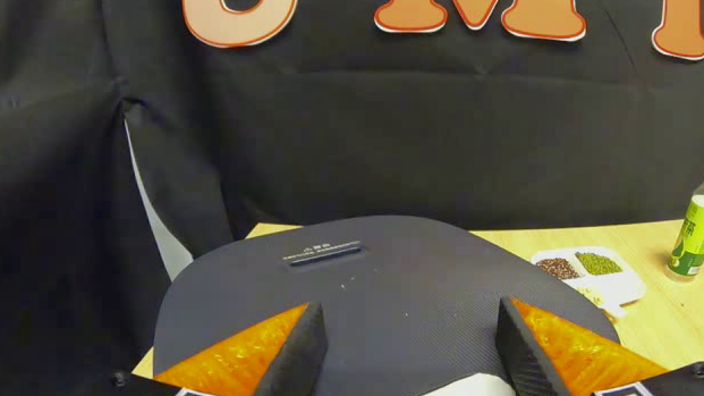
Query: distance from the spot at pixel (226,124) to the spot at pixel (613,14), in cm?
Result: About 79.6 cm
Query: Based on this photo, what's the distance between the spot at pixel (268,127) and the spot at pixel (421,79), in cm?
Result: About 31.5 cm
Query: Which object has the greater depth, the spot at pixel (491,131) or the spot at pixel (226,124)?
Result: The spot at pixel (226,124)
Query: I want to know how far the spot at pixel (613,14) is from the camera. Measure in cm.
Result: About 42.1 cm
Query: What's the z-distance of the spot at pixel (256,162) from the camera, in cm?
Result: About 75.0 cm
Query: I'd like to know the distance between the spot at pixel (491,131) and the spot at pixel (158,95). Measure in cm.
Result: About 75.0 cm
